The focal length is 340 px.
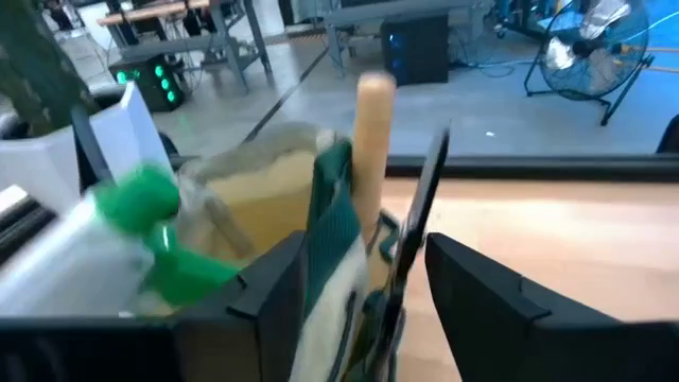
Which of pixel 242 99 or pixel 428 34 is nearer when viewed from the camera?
pixel 428 34

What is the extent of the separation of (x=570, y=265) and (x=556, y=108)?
2174 mm

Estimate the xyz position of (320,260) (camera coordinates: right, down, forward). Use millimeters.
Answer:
(-7, 28, 134)

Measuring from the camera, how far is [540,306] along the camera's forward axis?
0.206ft

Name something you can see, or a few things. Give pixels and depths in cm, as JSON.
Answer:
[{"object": "wooden handle", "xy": [372, 158], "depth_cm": 16.8}]

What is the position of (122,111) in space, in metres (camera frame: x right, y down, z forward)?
(-0.202, -0.072, 0.319)

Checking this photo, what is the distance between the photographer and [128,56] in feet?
10.27

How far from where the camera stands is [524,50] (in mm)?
2821

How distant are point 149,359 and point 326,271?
103 mm

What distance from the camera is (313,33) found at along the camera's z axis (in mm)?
4235

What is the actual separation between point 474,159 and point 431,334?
195 mm

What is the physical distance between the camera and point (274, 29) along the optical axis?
419.7 centimetres

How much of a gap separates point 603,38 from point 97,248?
243.4cm

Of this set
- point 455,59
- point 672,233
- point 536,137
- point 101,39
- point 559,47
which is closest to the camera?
point 672,233

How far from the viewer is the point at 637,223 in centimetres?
27.0

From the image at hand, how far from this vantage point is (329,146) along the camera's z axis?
181 mm

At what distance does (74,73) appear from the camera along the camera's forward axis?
0.32 m

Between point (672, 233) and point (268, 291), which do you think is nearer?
point (268, 291)
